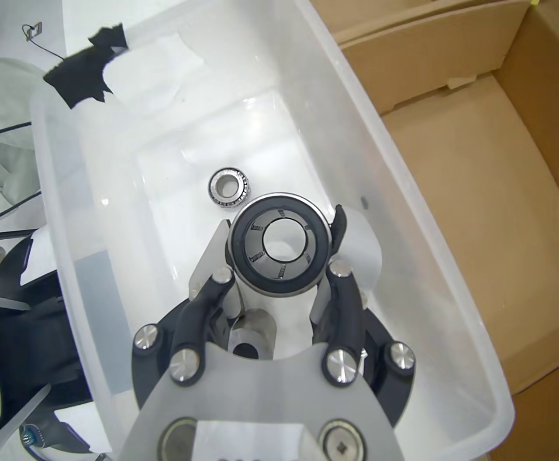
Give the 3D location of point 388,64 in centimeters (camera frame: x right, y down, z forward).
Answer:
(8.8, -12.1, 15.4)

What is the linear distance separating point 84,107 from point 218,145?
0.358 ft

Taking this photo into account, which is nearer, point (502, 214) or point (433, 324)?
point (433, 324)

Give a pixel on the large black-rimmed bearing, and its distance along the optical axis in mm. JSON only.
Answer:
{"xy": [279, 249], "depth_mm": 184}

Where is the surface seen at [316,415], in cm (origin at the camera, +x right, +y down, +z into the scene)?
(1.0, 4.8, 4.9)

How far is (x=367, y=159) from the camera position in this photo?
0.373ft

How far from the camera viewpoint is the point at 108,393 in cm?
9.8

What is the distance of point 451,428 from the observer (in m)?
0.14

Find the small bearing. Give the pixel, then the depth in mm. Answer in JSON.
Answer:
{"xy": [229, 185], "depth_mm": 197}

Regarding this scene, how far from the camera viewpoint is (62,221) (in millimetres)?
114

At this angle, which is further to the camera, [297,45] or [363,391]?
[297,45]

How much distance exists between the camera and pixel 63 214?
0.382ft

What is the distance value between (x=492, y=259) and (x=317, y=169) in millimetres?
176

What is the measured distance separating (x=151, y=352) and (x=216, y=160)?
0.18 metres

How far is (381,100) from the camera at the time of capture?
17.9 cm

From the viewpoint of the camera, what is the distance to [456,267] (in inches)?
3.54

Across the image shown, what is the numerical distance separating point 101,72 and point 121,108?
0.110 ft

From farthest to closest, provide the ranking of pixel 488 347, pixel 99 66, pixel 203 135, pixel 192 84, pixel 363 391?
pixel 203 135
pixel 192 84
pixel 99 66
pixel 488 347
pixel 363 391

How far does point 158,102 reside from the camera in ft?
0.58
